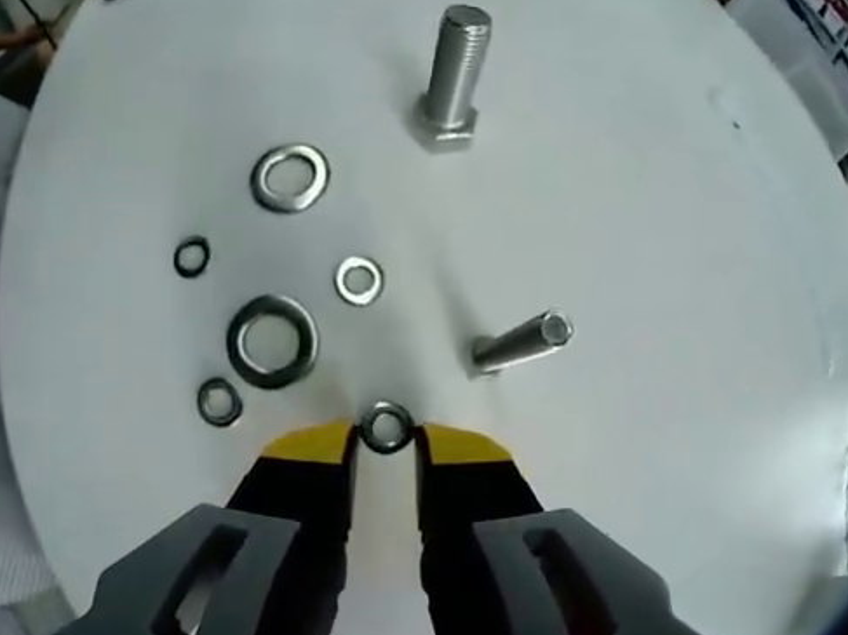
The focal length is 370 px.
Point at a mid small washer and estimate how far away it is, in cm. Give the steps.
Position in the image: (359, 280)
Edges: (335, 277), (381, 286)
Size in the image = sqrt((381 - 335)^2 + (286 - 277)^2) = 47 px
Physical size ≈ 1.8 cm
Depth = focal length * physical size / size in the image = 370 * 1.8 / 47 = 14.2 cm
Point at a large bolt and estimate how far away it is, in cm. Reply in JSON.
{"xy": [451, 75], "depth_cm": 12.8}
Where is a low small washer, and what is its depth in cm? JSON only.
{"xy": [218, 401], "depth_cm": 12.3}
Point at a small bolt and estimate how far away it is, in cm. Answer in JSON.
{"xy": [521, 341], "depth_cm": 8.7}
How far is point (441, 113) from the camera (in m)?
0.149
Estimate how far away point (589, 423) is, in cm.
11.9
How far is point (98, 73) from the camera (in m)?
0.196
